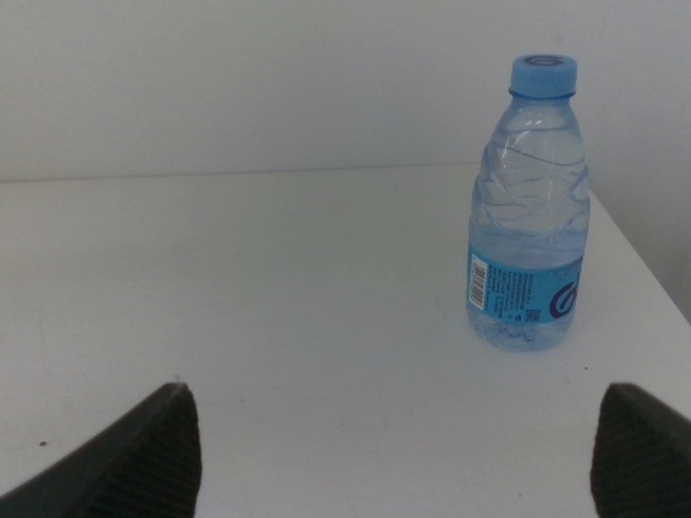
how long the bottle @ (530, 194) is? approx. 0.168 meters
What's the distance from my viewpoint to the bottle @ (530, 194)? approx. 0.341 meters
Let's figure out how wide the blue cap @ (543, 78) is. approx. 0.030 meters
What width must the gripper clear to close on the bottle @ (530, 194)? approx. 0.063 meters
